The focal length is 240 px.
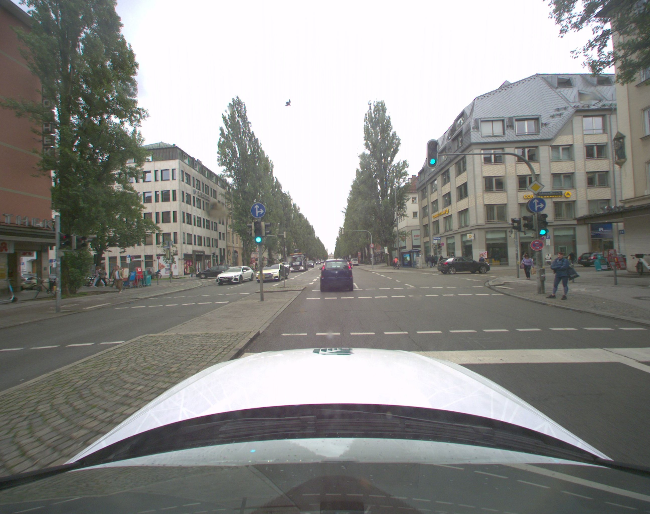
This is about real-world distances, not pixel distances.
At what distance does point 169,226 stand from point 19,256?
21.0 meters

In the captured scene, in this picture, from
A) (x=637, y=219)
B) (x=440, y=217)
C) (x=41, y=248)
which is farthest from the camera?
(x=440, y=217)

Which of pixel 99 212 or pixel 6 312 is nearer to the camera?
pixel 6 312

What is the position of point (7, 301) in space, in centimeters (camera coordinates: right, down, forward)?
(-1625, 228, 1226)

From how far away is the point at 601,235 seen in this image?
94.2 ft

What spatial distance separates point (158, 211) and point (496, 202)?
47.5 m

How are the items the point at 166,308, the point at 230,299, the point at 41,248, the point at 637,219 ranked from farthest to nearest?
the point at 41,248 → the point at 637,219 → the point at 230,299 → the point at 166,308

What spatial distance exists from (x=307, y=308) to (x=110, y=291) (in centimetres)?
1697

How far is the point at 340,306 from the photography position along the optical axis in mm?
8218

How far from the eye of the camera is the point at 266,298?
10.0 m

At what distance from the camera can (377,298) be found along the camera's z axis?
9792 millimetres

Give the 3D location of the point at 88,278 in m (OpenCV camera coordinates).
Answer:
(-14.96, 1.43, 15.09)

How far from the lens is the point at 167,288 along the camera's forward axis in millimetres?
18420

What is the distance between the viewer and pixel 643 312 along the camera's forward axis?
242 inches

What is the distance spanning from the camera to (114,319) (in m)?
7.68

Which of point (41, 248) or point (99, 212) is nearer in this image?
point (99, 212)

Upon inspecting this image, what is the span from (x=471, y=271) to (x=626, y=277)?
28.8 ft

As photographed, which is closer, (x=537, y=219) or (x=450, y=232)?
(x=537, y=219)

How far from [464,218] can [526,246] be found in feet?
30.7

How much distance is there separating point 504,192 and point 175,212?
4561 cm

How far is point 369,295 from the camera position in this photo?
34.6 ft

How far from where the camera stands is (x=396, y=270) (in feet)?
103

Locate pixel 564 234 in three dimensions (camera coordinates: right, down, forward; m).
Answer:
(28.26, -2.54, 29.25)
